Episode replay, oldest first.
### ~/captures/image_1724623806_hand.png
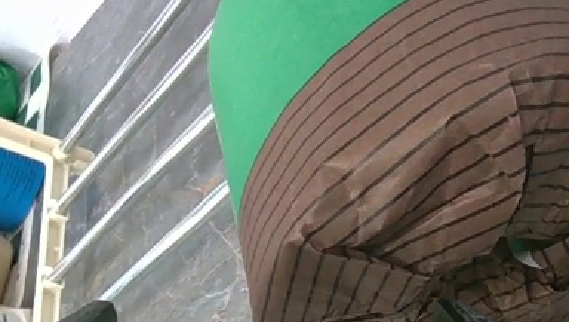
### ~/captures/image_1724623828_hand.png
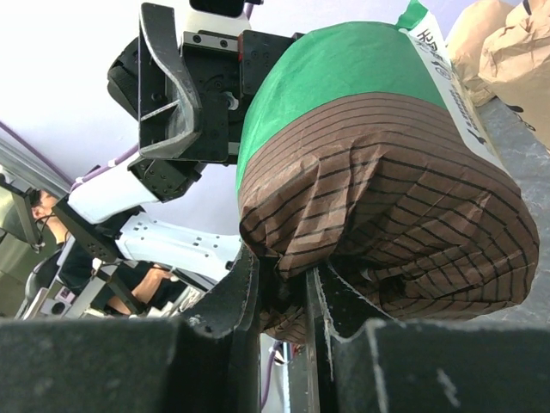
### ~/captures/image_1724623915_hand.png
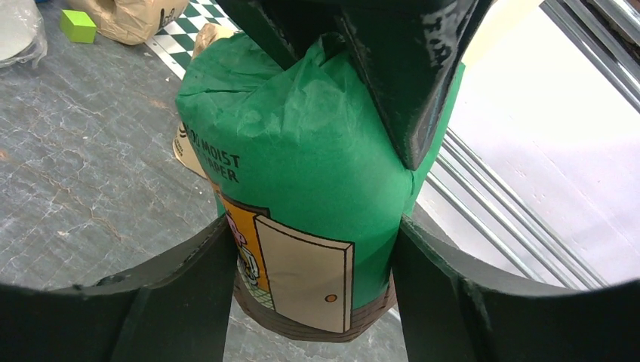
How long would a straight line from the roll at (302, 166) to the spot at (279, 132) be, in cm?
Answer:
1.1 cm
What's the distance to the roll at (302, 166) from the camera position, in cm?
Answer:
8.3 cm
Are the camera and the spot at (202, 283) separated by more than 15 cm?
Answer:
nope
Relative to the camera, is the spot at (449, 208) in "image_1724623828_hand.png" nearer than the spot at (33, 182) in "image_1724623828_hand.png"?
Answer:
yep
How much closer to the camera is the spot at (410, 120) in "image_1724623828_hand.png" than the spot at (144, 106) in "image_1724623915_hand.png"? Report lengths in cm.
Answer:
27.8 cm
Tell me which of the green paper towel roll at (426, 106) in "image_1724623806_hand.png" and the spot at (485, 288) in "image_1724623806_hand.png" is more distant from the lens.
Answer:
the spot at (485, 288) in "image_1724623806_hand.png"
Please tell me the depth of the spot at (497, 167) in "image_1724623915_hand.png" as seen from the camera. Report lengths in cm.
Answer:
63.6 cm
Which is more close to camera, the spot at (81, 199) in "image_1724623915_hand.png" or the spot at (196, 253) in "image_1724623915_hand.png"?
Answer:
the spot at (196, 253) in "image_1724623915_hand.png"
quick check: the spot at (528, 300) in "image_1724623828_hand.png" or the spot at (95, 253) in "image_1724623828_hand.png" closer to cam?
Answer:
the spot at (528, 300) in "image_1724623828_hand.png"
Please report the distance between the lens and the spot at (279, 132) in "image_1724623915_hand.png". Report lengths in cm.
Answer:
7.9 cm
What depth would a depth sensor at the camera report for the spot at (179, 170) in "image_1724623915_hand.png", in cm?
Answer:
36.5 cm
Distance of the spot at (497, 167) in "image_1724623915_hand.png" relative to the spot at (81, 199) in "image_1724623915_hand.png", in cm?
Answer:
66.3 cm
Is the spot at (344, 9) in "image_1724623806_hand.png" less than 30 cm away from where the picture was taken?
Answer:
yep
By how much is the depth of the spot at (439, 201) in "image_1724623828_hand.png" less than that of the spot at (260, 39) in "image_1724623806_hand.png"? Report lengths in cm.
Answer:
6.6 cm
